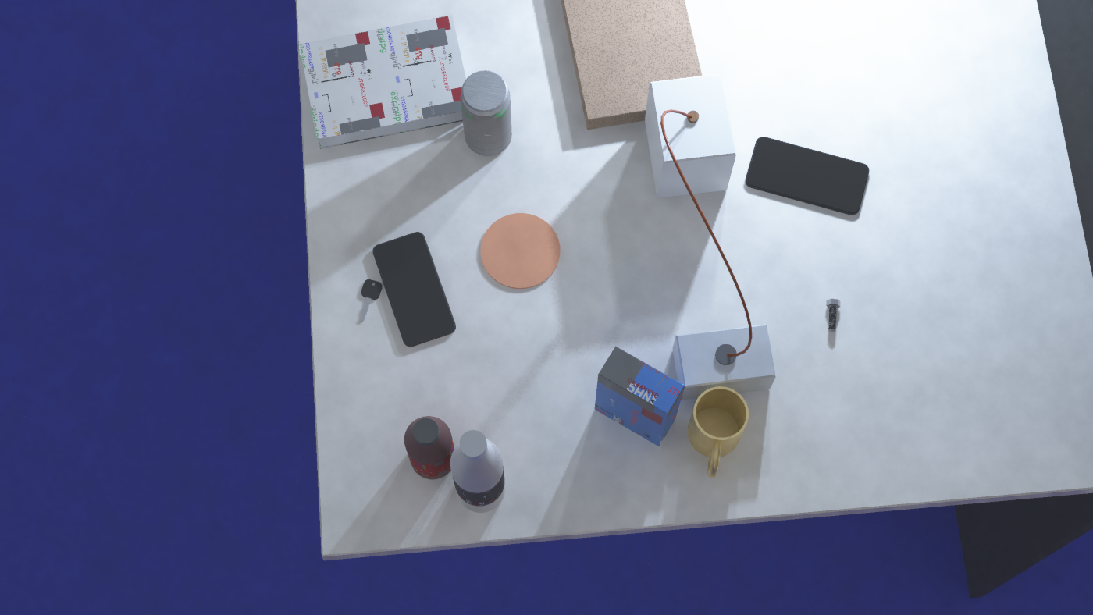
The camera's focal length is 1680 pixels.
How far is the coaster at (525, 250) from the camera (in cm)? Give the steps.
Actual size ≈ 10.2 cm
Opposite edges: (480, 250), (560, 250)
Apparent size = 560 − 480 = 80 px
Depth = focal length × actual size ÷ apparent size = 1680 × 10.2 ÷ 80 = 214.2 cm
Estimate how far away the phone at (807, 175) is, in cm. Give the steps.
Actual size ≈ 15.1 cm
Opposite edges: (750, 160), (864, 191)
Apparent size = √((864 − 750)² + (191 − 160)²) = 118 px
Depth = focal length × actual size ÷ apparent size = 1680 × 15.1 ÷ 118 = 215.0 cm
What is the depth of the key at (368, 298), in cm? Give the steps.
Actual size ≈ 5.5 cm
Opposite edges: (361, 321), (374, 280)
Apparent size = √((374 − 361)² + (321 − 280)²) = 43 px
Depth = focal length × actual size ÷ apparent size = 1680 × 5.5 ÷ 43 = 214.9 cm
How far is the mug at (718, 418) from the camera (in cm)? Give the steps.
Actual size ≈ 8.8 cm
Opposite edges: (702, 454), (732, 389)
Apparent size = √((732 − 702)² + (454 − 389)²) = 72 px
Depth = focal length × actual size ÷ apparent size = 1680 × 8.8 ÷ 72 = 205.3 cm
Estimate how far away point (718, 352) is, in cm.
203.6
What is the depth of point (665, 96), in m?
2.087
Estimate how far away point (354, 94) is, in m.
2.182
